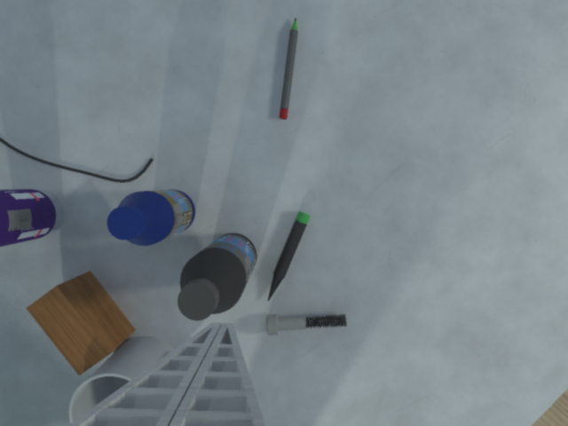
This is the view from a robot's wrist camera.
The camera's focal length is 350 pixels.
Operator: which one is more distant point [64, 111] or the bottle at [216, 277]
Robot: Farther: point [64, 111]
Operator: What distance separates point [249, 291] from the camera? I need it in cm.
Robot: It's roughly 44.4 cm from the lens.
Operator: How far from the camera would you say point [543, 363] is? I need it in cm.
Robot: Around 44.4 cm.
